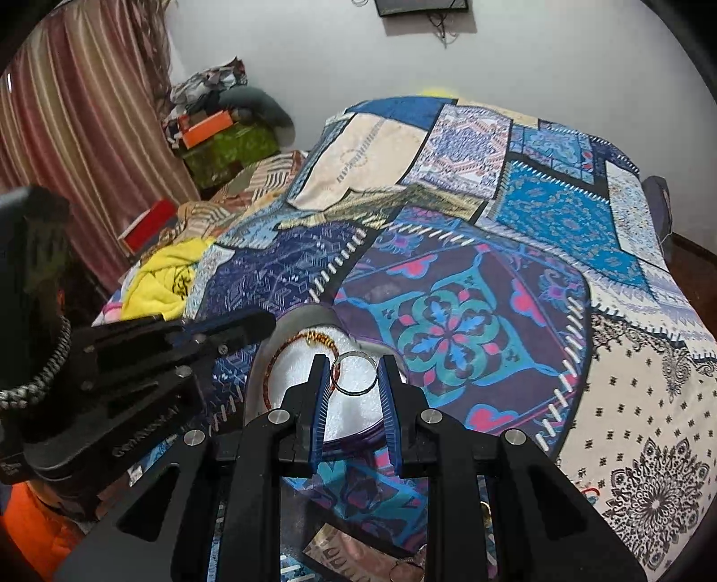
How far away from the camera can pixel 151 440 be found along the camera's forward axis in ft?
0.206

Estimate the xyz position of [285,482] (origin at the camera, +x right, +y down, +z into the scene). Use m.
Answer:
(-0.039, 0.114, 0.138)

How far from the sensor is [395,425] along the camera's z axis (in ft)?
0.253

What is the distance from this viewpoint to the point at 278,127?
148.1 cm

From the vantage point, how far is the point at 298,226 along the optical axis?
321 mm

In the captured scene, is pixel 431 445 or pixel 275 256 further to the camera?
pixel 275 256

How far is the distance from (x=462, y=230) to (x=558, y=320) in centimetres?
12.1

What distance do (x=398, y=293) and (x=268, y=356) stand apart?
0.104 meters

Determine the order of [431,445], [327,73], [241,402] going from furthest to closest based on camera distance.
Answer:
[327,73] → [241,402] → [431,445]

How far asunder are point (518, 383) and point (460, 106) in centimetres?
64.3

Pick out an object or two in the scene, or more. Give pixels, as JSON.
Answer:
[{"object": "thin silver ring-shaped bangle", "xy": [356, 378]}]

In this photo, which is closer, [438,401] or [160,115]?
[438,401]

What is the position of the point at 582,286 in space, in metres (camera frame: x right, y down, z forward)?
(0.196, -0.008, 0.171)

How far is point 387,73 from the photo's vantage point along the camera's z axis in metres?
1.004

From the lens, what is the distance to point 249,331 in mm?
140

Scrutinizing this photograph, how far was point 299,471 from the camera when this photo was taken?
0.210 ft

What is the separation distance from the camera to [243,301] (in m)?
0.244

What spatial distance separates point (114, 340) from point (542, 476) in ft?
0.610
